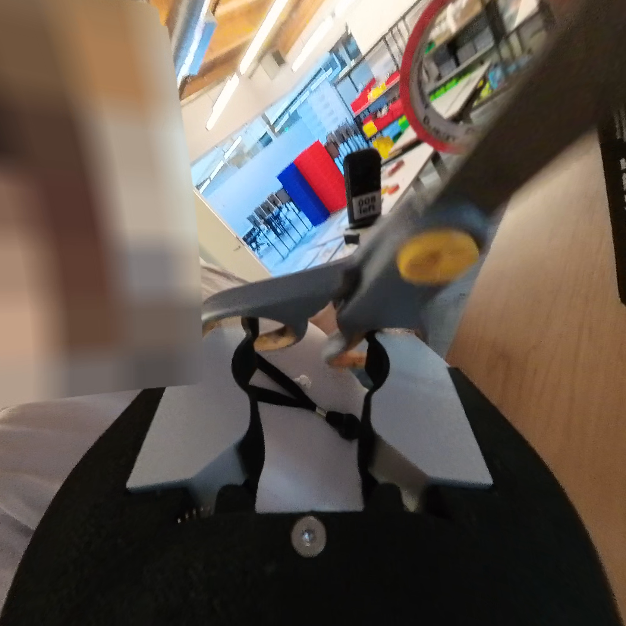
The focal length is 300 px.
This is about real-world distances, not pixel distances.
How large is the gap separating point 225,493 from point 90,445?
0.295 metres

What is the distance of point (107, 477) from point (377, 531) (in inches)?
2.19

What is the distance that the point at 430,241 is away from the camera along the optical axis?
0.078m

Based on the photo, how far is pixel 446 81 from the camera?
5094mm

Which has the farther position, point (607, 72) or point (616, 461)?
point (616, 461)

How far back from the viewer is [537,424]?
0.203 metres

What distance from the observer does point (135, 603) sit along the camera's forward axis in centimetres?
4.1

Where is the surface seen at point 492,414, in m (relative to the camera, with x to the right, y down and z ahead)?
(0.046, 0.026, 0.076)

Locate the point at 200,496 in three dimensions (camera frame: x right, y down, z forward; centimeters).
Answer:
(-2.4, 3.9, 6.2)

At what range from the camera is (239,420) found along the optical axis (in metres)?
0.075

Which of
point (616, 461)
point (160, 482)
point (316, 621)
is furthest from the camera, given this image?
point (616, 461)

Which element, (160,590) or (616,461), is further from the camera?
(616,461)

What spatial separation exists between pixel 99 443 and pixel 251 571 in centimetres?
5.1

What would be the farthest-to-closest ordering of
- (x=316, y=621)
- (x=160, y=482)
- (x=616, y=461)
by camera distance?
(x=616, y=461) > (x=160, y=482) > (x=316, y=621)

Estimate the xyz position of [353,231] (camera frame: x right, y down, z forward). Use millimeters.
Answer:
(49, -97, 370)

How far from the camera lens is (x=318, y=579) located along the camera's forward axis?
0.142 feet

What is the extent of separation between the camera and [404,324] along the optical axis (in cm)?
10.9

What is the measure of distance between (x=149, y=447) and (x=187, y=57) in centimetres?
420.1

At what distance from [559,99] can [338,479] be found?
0.366 meters

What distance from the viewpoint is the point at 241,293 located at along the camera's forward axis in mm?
112

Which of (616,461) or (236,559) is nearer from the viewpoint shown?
(236,559)

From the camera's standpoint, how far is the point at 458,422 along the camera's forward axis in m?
0.073

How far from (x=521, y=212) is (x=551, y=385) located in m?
0.264
